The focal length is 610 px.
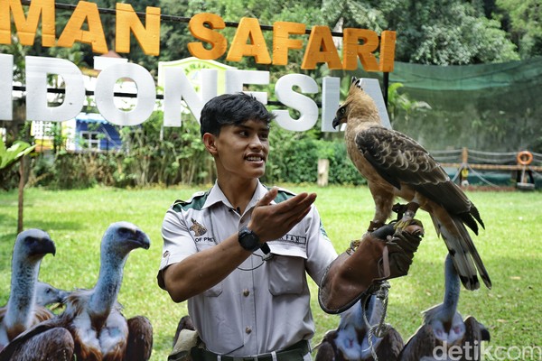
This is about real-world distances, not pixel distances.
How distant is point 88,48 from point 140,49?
0.24 meters

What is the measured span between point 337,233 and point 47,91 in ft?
5.17

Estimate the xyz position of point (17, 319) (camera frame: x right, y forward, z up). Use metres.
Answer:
(-1.14, 2.75, -0.62)

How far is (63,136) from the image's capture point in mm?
2965

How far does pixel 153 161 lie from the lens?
3.23 meters

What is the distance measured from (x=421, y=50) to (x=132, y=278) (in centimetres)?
192

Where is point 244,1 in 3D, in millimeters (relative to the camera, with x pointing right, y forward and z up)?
(-134, 3068, 900)

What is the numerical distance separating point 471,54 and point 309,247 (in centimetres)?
207

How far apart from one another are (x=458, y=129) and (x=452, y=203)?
1.30 meters

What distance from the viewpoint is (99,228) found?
2967 millimetres

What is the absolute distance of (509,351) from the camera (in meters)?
3.05

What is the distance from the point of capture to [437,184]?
2.18m

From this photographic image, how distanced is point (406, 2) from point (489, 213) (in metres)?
1.22

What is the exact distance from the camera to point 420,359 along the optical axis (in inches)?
121

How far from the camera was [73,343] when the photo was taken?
9.19 feet

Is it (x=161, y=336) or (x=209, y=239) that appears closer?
(x=209, y=239)

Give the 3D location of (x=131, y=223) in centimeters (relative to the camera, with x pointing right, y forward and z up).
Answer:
(-67, 294, -21)

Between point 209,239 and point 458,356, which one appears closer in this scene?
point 209,239

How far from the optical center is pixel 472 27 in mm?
3277

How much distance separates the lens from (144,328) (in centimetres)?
291
